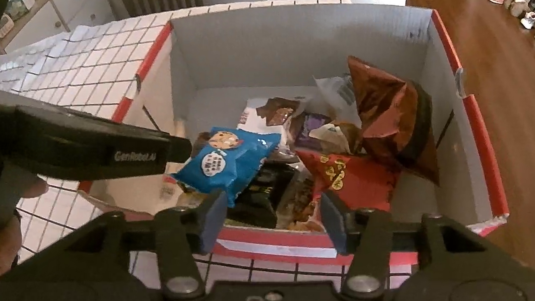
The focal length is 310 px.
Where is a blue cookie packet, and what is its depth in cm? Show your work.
Location: (234, 155)
Endpoints: (207, 142), (254, 176)
Span in the image = √((254 − 207)² + (176 − 142)²) = 58 px
True span ≈ 4.6 cm
Distance from the camera = focal length × true span ÷ span in the image = 310 × 4.6 ÷ 58 = 24.6 cm
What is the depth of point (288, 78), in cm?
34.7
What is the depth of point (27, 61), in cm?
55.9
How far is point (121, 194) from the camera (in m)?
0.222
